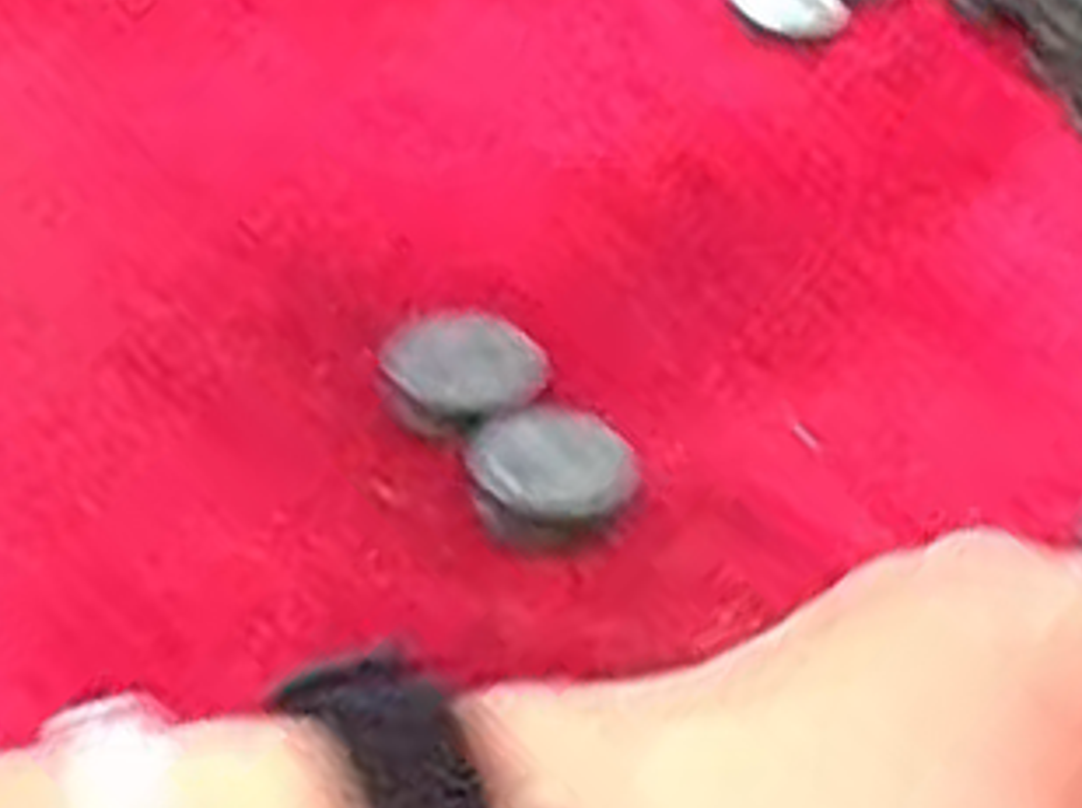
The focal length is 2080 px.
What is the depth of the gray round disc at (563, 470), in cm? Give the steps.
Opposite edges: (466, 470), (640, 470)
Real size ≈ 3.7 cm
Apparent size = 640 - 466 = 174 px
Depth = focal length · real size / apparent size = 2080 · 3.7 / 174 = 44.2 cm
